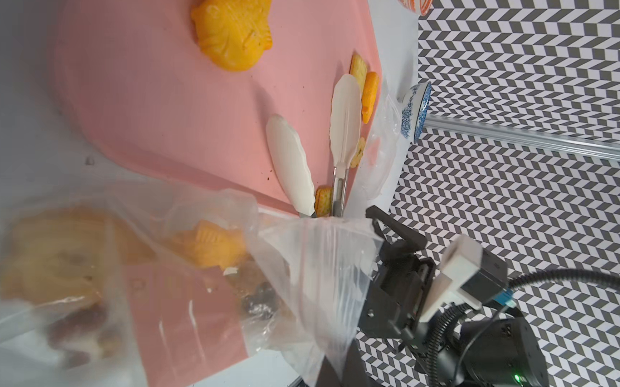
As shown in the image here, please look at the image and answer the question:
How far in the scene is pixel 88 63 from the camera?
0.105 meters

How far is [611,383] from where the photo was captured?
19.80 inches

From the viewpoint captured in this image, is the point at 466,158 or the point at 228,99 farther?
the point at 466,158

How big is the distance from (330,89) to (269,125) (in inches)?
4.50

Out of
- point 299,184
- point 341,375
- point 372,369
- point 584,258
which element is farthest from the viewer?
point 372,369

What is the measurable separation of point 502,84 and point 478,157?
23.1 centimetres

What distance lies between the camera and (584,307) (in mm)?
554

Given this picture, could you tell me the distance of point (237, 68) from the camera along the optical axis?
144 mm

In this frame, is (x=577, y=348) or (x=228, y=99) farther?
(x=577, y=348)

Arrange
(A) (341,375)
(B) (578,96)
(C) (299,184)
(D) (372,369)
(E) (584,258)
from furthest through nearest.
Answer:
(D) (372,369), (E) (584,258), (B) (578,96), (C) (299,184), (A) (341,375)

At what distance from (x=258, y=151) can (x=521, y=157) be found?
0.844 metres

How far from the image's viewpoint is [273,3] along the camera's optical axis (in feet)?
0.583

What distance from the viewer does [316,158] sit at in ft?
0.955

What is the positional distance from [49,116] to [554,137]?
3.221 feet

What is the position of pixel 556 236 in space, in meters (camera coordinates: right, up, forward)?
(0.706, -0.112, 0.623)

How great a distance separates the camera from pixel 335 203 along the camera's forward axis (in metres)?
0.317

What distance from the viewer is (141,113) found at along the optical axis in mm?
124

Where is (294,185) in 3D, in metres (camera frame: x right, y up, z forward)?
(-0.013, 0.006, 0.236)

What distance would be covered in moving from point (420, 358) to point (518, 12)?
0.570m

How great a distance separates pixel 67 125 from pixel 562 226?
3.176 feet

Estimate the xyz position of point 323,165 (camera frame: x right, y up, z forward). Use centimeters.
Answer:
(2.0, 3.2, 31.3)

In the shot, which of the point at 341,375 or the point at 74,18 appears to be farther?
the point at 74,18

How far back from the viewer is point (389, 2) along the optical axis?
14.50 inches
